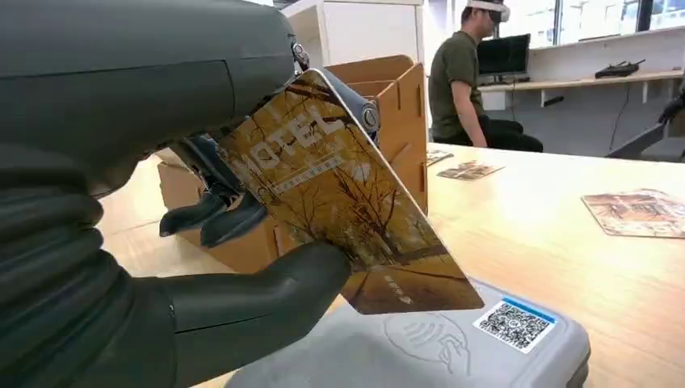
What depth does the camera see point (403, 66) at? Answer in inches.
10.8 inches
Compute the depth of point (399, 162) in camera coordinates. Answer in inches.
10.8 inches
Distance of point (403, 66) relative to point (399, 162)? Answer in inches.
3.0 inches
